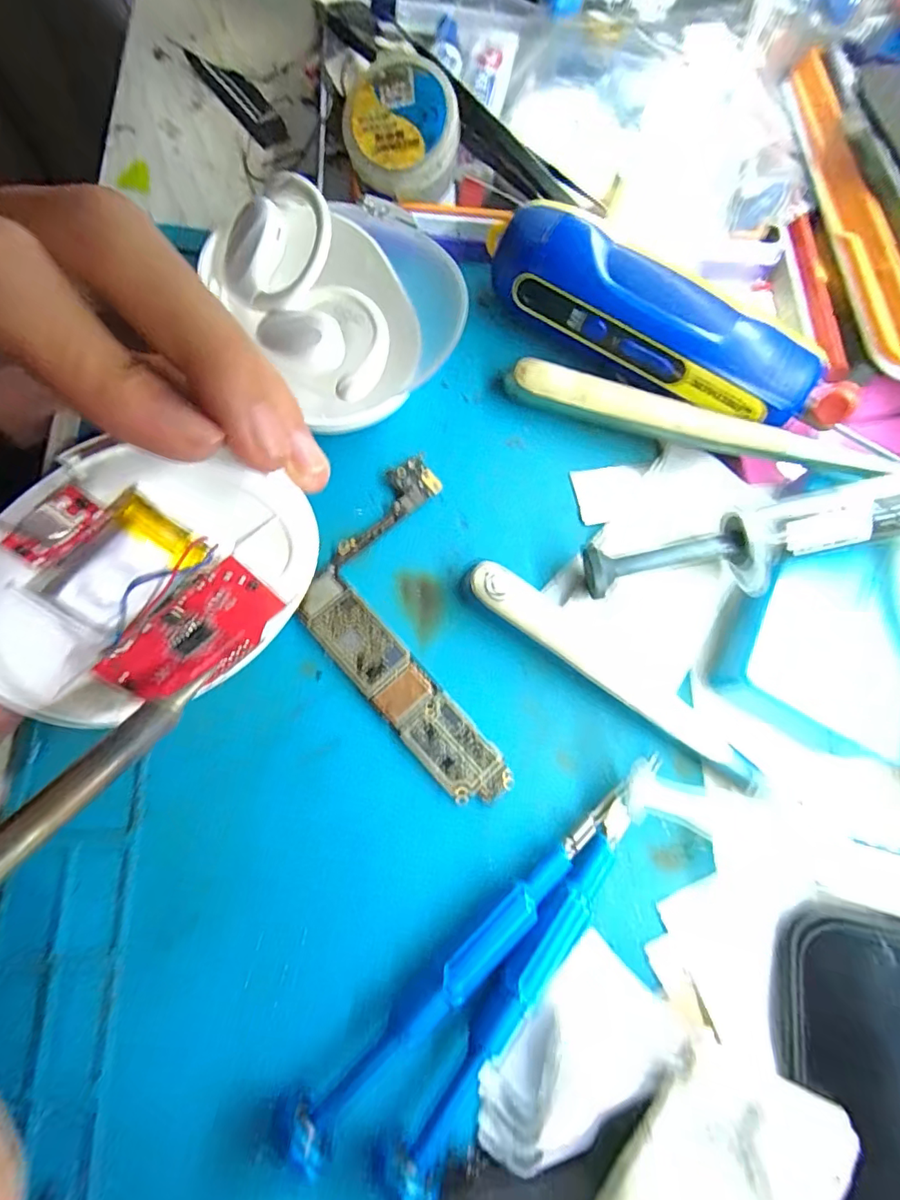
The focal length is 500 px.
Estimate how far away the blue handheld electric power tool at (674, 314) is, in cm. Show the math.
Edges: (498, 232), (830, 428)
True span across the view ≈ 12.8 cm
Span in pixels = sqrt((830 - 498)^2 + (428 - 232)^2) = 386 px
Distance = focal length * true span / span in pixels = 500 * 12.8 / 386 = 16.6 cm
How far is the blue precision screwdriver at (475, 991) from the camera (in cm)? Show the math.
Edges: (286, 1156), (632, 815)
True span across the view ≈ 12.7 cm
Span in pixels = sqrt((632 - 286)^2 + (1156 - 815)^2) = 486 px
Distance = focal length * true span / span in pixels = 500 * 12.7 / 486 = 13.1 cm
